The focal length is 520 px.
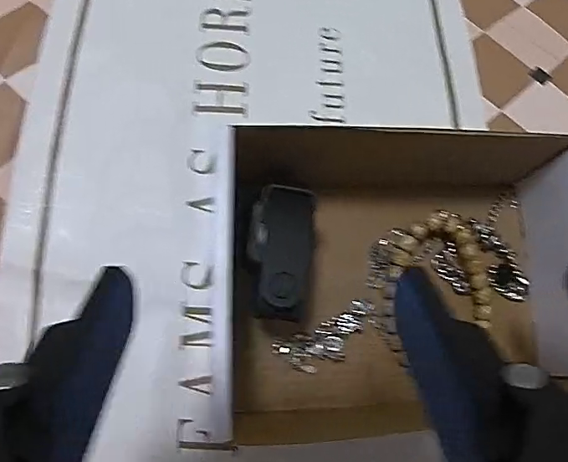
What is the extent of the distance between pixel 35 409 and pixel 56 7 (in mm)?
274

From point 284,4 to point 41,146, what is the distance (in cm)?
16.7

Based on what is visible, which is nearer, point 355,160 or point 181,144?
point 355,160

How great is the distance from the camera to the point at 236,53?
0.279 meters

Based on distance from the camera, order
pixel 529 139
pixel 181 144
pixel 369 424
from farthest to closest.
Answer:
pixel 181 144, pixel 529 139, pixel 369 424

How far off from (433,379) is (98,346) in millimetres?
68

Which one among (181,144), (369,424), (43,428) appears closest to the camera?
(43,428)

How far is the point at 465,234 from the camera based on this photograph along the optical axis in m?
0.251

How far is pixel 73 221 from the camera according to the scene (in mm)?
244

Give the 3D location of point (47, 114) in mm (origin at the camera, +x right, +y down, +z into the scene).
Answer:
(-130, -60, 254)

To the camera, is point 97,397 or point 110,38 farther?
point 110,38

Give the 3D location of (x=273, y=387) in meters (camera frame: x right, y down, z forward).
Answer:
(-0.005, 0.075, 0.240)

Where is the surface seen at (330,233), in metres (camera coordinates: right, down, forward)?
(0.023, 0.001, 0.260)

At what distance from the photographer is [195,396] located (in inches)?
9.22

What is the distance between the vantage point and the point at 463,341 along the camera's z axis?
0.322 ft

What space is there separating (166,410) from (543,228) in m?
0.213

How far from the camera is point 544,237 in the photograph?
0.255m

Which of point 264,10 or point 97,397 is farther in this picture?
point 264,10

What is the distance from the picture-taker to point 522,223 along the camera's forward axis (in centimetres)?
27.5

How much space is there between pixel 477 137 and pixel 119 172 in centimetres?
17.5

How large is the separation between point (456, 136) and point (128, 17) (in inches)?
7.82

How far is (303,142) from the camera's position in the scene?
0.211 metres

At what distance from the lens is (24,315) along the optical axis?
0.753 feet
